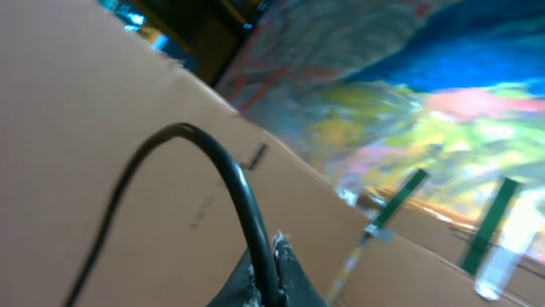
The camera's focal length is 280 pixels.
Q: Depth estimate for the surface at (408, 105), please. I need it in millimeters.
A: 1271
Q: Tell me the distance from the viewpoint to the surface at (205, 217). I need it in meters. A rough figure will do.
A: 0.56
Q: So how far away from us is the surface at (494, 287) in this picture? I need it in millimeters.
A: 616
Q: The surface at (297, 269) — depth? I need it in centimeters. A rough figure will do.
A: 7
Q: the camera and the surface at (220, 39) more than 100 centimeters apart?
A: Yes
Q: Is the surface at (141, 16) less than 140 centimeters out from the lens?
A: No
